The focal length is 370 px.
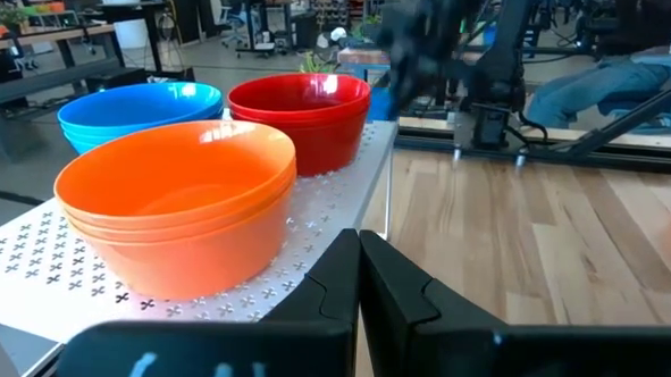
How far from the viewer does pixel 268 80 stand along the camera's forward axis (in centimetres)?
34.0

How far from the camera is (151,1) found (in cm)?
354.9

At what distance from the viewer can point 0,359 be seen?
0.830ft

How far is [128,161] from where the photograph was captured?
0.730 feet

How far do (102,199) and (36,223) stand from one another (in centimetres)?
9.5

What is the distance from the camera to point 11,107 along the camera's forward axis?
9.819 feet

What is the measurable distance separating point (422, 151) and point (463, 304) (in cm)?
67.9

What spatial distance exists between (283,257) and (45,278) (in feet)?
0.436

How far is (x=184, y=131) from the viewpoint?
9.44 inches

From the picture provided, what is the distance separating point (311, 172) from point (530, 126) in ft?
1.789

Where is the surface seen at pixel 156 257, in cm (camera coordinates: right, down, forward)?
(-7.8, 3.0, 15.8)

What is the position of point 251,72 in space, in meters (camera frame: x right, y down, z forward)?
(-1.056, -1.459, 4.576)

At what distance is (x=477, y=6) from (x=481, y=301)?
33.8cm

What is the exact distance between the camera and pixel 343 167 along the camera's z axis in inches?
12.47

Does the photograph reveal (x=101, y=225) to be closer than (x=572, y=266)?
Yes

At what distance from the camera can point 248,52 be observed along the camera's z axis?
5217mm

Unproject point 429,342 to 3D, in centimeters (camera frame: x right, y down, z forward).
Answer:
(1.4, 2.3, 5.4)

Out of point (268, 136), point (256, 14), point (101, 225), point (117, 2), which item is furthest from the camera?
point (256, 14)

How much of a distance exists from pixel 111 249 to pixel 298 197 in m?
0.139

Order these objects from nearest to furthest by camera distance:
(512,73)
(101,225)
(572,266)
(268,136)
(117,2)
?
(101,225) < (268,136) < (572,266) < (512,73) < (117,2)

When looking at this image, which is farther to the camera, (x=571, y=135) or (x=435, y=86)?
(x=571, y=135)

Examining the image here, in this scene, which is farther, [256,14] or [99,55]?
[256,14]

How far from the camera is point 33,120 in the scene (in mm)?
3460
